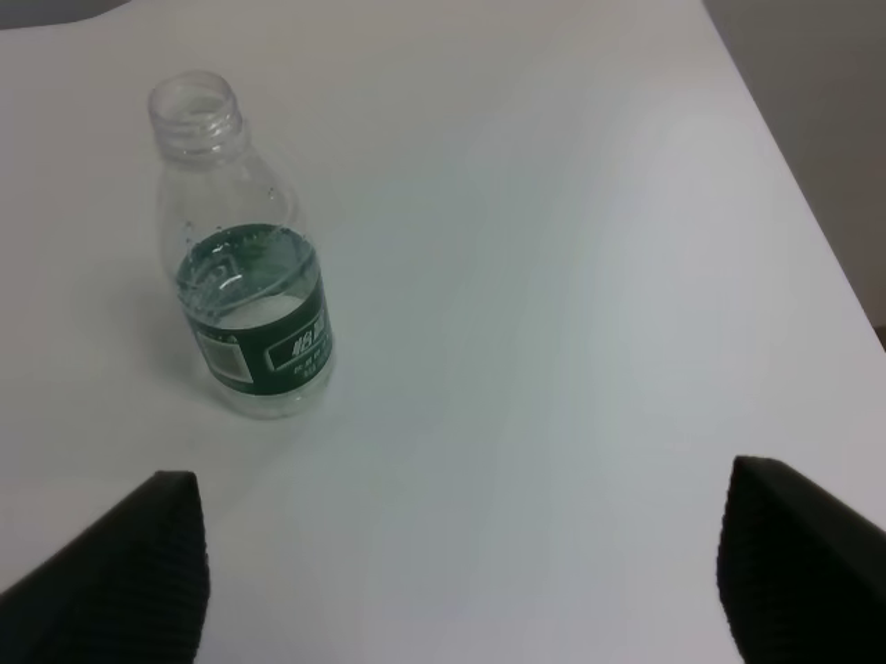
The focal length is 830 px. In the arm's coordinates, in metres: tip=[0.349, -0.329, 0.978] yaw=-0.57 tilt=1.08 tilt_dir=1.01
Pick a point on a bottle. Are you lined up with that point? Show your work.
Bottle: at (241, 277)
Going straight down, the gripper lands: below the image
Gap right in the image: about -0.082 m
Gap up in the image: about 0.172 m
Image right, in the arm's axes = (cos(yaw), sin(yaw)) = (cos(-0.57), sin(-0.57)) = (0.842, -0.540)
Image up, in the arm's axes = (-sin(yaw), cos(yaw)) = (0.540, 0.842)
Move = gap right * image right + gap up * image up = -0.082 * (0.842, -0.540) + 0.172 * (0.540, 0.842) = (0.024, 0.189) m
Goal = tip + move = (0.349, -0.329) + (0.024, 0.189) = (0.373, -0.140) m
Distance to move = sqrt(0.024^2 + 0.189^2) = 0.191 m
Lined up (within 0.02 m)? 0.191 >= 0.02, so no
